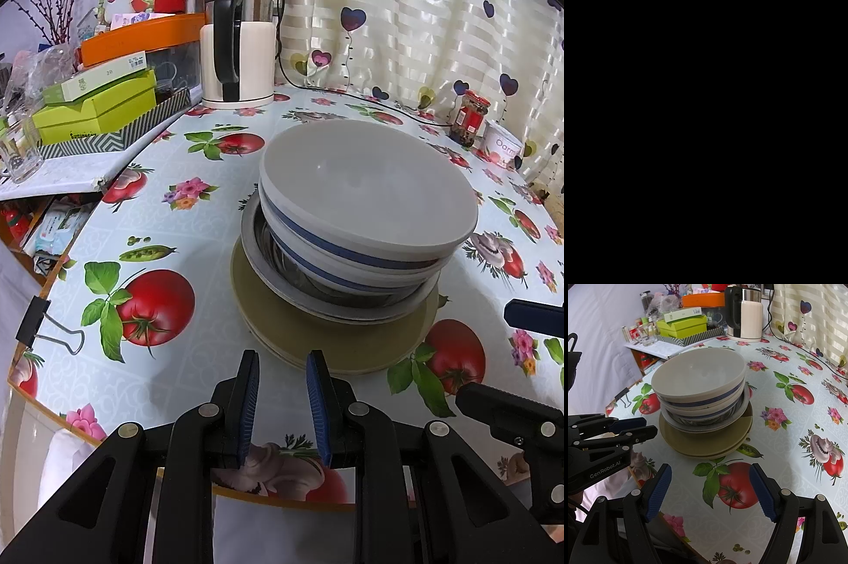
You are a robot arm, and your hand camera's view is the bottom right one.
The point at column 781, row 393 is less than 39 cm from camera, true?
Yep.
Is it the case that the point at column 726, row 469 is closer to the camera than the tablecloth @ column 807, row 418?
Yep.
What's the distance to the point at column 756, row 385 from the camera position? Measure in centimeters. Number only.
27.1
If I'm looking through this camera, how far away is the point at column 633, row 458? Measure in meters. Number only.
0.202
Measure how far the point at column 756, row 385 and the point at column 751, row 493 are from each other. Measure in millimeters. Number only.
219
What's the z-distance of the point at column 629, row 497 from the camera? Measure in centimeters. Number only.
6.4
